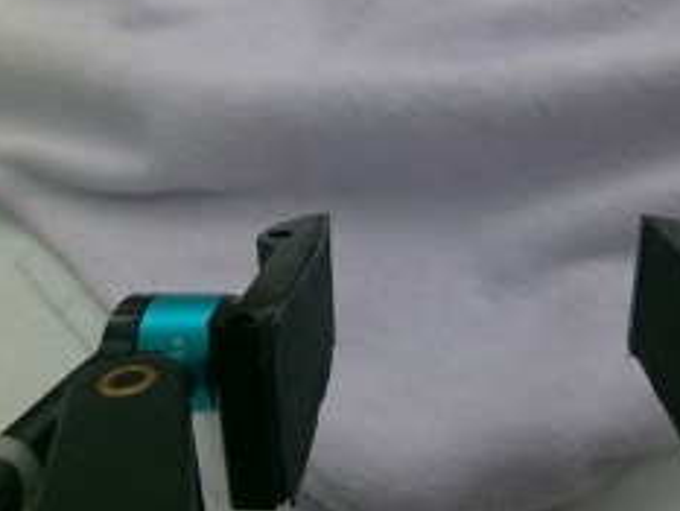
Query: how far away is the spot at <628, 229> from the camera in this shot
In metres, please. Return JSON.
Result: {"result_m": 0.165}
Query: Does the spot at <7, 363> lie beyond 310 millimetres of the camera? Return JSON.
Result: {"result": false}
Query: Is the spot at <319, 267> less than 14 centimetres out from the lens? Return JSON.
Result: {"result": true}
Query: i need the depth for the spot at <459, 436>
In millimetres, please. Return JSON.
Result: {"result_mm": 146}
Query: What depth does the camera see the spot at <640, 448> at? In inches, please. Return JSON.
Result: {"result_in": 5.4}
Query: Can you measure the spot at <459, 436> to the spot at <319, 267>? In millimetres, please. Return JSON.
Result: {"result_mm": 72}
